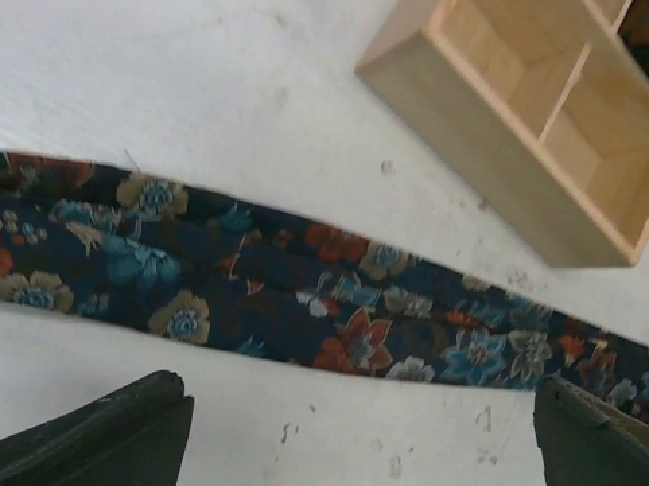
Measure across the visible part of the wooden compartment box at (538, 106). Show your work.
Physical size ≈ 9.8 cm
Edges: (466, 180), (617, 28)
Apparent size = √((617 - 466)² + (180 - 28)²) = 214 px
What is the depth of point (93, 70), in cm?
20.9
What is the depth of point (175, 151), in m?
0.226
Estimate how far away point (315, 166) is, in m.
0.257
